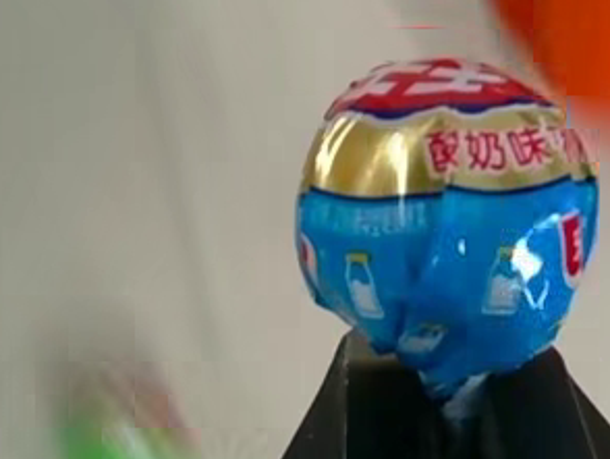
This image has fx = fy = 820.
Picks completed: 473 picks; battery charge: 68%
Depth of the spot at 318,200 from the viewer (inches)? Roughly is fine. approx. 3 inches
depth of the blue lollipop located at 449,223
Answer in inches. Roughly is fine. approx. 3 inches
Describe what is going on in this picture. A round lollipop in a shiny, multicoloured wrapper is held up close to the camera, with dark gripper parts below it. The background is a plain, pale surface. There is a blurry green and reddish shape at the lower left and a blurry orange shape at the upper right.
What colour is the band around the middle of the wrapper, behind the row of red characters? Gold
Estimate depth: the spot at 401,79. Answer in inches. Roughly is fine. approx. 3 inches
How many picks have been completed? 473 picks have been completed.
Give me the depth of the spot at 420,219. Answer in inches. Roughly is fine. approx. 3 inches
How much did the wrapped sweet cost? The photo doesn't show a price, so I can't tell how much it cost.
